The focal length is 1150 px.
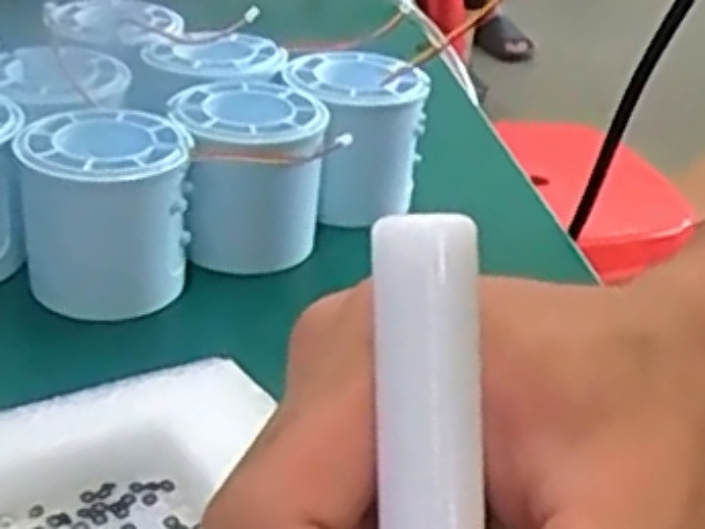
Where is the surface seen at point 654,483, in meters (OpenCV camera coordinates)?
(0.045, 0.033, 0.173)

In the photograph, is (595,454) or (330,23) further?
(330,23)

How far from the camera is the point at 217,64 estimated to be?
42.9 cm

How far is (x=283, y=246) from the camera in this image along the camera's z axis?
0.405m

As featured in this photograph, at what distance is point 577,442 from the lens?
18.0 centimetres

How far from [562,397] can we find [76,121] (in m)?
0.239

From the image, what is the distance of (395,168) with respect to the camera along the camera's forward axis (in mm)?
434

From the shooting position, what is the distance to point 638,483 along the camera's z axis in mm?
173

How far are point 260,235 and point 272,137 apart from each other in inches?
1.45

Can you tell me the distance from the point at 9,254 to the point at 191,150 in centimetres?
7.1

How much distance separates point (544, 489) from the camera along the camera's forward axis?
0.588 feet

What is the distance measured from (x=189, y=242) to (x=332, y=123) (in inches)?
2.56

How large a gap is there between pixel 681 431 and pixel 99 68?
29.4 centimetres

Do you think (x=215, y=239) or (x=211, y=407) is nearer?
(x=211, y=407)

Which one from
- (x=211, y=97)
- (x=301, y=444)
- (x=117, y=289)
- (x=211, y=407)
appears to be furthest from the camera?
(x=211, y=97)

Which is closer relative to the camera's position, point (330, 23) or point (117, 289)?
point (117, 289)

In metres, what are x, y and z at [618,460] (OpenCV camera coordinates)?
(0.041, 0.030, 0.176)

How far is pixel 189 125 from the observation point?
38.2 cm

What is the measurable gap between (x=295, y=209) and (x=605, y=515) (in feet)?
0.815

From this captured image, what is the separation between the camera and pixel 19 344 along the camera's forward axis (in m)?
0.364

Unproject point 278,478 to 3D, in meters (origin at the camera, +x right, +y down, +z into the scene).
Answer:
(-0.011, 0.032, 0.173)

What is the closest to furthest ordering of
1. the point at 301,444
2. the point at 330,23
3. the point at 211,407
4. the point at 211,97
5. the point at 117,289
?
the point at 301,444, the point at 211,407, the point at 117,289, the point at 211,97, the point at 330,23

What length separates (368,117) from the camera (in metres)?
0.411
